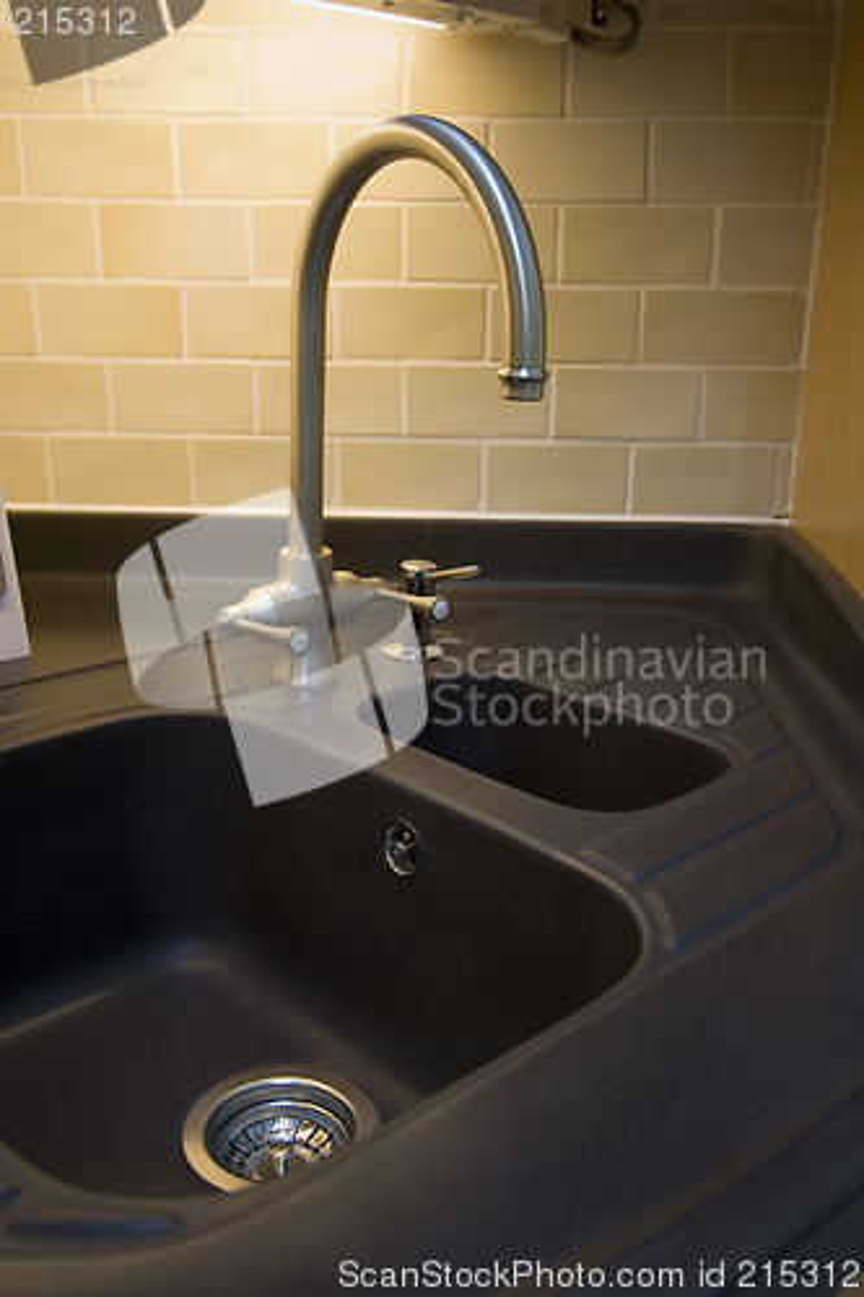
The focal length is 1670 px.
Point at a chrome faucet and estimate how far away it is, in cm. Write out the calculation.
Pixel: (312, 377)
Opposite edges: (286, 678), (452, 128)
Apparent size = sqrt((452 - 286)^2 + (678 - 128)^2) = 575 px
True size ≈ 38.2 cm
Distance from the camera = focal length * true size / apparent size = 1670 * 38.2 / 575 = 110.9 cm
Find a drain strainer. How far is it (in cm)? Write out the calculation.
Pixel: (273, 1127)
Opposite edges: (185, 1147), (372, 1103)
Apparent size = sqrt((372 - 185)^2 + (1147 - 1103)^2) = 192 px
True size ≈ 11.9 cm
Distance from the camera = focal length * true size / apparent size = 1670 * 11.9 / 192 = 103.5 cm
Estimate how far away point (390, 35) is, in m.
1.29
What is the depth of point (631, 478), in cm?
139.9
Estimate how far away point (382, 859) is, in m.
1.07
